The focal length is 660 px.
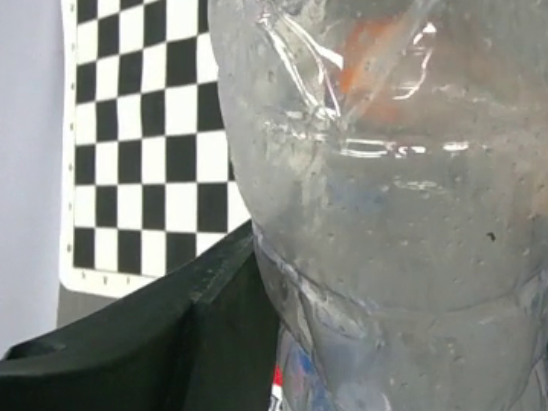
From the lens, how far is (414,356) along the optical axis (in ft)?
0.29

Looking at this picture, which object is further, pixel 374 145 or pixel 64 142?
pixel 64 142

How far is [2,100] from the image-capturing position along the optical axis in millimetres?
646

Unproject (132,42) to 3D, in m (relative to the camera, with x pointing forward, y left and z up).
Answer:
(0.577, 0.115, 0.137)

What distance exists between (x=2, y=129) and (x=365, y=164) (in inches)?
24.72

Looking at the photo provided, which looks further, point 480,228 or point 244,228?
point 244,228

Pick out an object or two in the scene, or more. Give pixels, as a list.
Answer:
- clear bottle (408, 81)

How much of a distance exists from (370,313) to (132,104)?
516 mm

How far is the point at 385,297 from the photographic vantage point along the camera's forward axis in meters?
0.09

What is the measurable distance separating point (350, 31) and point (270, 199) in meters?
0.03

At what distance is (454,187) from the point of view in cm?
7.6

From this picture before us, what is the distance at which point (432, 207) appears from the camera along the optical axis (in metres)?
0.08

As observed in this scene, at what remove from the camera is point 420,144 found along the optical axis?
0.243 feet

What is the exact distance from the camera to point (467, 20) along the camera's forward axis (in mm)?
70

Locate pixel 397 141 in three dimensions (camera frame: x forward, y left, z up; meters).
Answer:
(0.075, -0.014, 0.007)

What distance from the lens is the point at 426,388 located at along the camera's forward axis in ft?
0.30

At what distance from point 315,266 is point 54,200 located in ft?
2.07

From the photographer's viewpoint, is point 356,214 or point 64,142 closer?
point 356,214
